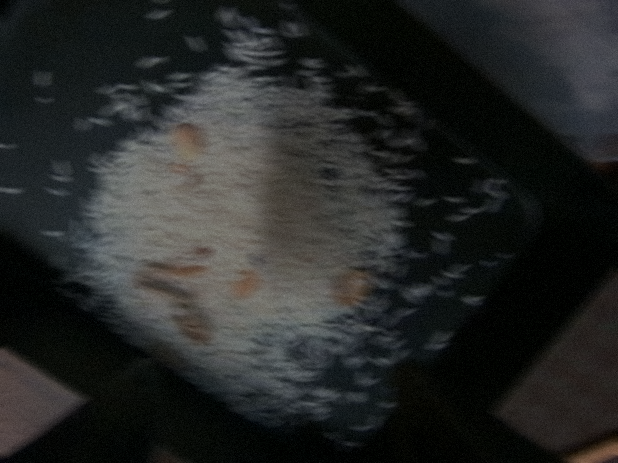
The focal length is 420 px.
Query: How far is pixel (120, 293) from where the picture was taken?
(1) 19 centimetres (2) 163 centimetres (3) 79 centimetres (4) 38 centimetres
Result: (1) 19 centimetres
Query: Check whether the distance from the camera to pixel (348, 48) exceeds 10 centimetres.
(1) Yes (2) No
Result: (1) Yes
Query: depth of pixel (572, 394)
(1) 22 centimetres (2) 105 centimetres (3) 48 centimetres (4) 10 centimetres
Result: (1) 22 centimetres
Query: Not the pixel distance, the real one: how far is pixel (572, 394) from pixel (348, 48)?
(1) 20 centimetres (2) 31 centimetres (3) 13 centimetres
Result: (1) 20 centimetres
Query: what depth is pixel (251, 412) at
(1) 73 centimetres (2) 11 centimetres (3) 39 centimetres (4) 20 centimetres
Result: (4) 20 centimetres
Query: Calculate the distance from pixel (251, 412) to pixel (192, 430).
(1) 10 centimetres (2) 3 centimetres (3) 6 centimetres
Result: (2) 3 centimetres
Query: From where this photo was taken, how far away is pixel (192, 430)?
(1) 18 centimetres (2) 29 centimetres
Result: (1) 18 centimetres
